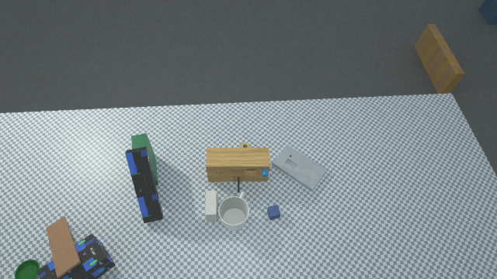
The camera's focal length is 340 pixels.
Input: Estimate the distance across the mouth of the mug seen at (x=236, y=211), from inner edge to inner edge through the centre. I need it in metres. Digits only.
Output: 0.08
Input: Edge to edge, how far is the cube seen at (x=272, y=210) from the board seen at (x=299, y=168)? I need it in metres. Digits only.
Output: 0.11
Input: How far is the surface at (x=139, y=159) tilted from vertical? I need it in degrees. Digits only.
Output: 38
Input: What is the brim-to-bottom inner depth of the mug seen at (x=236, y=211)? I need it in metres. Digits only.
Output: 0.06
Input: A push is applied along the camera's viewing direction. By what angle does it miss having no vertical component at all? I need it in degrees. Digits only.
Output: 56
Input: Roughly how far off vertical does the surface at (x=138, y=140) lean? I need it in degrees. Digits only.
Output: 90
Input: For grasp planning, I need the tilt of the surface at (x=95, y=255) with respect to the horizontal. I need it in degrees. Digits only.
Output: 0
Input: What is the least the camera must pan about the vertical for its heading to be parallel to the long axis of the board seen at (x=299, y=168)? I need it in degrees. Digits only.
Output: 54
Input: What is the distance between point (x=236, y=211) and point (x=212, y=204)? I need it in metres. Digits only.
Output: 0.08
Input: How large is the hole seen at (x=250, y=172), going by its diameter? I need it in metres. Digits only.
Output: 0.05
